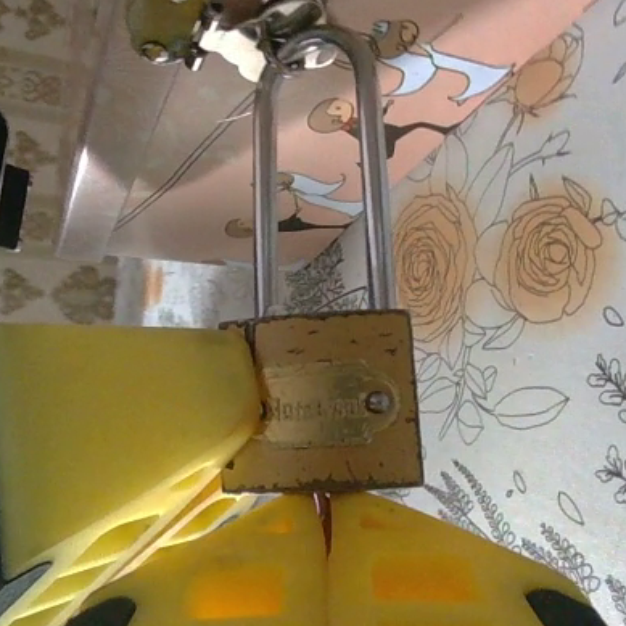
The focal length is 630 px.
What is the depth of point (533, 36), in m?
0.129
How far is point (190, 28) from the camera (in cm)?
10.3
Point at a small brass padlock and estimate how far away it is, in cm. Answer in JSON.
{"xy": [337, 378], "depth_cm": 8.9}
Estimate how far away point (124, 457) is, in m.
0.079
